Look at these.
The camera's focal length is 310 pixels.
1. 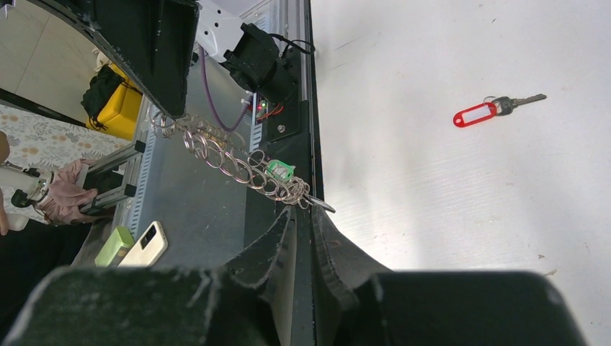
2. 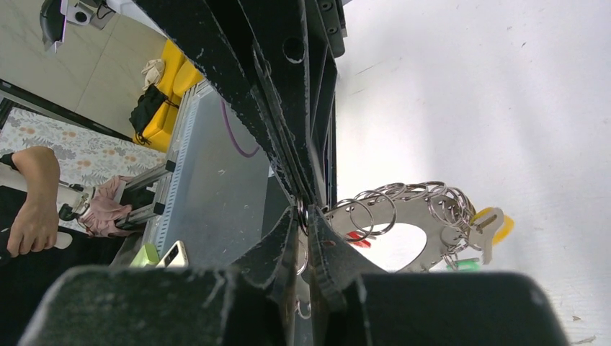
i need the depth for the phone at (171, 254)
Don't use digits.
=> sixty-seven centimetres
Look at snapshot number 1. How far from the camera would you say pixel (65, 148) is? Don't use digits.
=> two hundred eight centimetres
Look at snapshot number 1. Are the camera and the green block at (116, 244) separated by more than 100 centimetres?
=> no
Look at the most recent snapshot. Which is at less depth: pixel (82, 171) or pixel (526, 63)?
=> pixel (526, 63)
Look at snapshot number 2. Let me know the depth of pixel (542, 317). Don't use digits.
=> three centimetres
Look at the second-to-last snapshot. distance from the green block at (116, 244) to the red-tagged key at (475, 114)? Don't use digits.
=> seventy-three centimetres
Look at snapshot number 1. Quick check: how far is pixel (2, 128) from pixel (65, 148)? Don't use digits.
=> thirty-two centimetres
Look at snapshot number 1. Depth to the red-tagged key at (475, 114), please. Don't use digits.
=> thirty-eight centimetres
